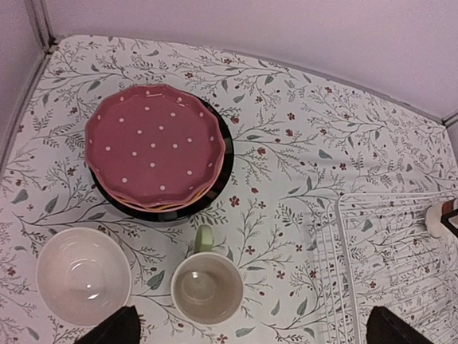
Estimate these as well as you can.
### If the maroon dotted plate at (x=154, y=145) were pushed sideways toward the image's middle, would it go right or left?
right

### Suppose the maroon dotted plate at (x=154, y=145) gets nudged to the right in the picture; would it end up more centred?
yes

